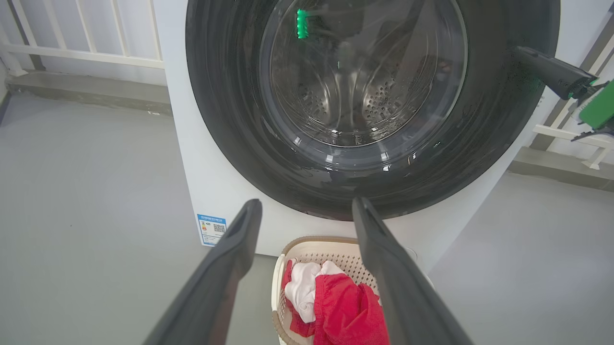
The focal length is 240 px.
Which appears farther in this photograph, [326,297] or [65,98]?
[65,98]

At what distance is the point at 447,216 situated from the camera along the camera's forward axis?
0.48 m

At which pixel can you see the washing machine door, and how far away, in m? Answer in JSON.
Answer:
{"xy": [230, 119], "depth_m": 0.367}

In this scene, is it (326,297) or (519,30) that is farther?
(326,297)

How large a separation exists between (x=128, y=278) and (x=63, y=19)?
58.70 inches

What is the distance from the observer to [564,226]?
0.93 meters

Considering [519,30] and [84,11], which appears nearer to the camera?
[519,30]

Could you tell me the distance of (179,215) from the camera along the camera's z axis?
0.71 meters

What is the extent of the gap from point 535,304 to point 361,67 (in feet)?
2.58

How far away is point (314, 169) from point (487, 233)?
0.78 m

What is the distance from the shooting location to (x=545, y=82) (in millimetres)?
259

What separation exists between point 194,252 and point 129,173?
482 mm

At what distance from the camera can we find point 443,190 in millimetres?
389

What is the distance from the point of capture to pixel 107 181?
31.22 inches

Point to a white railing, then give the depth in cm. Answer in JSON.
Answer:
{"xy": [73, 53], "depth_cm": 119.2}

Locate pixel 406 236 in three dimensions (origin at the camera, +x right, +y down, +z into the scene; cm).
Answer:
(21.5, 11.3, 52.1)

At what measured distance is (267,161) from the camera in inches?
15.88

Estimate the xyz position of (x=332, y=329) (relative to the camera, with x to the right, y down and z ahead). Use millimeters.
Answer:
(41, 262, 424)

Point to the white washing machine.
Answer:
(192, 182)

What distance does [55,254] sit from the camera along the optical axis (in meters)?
0.55
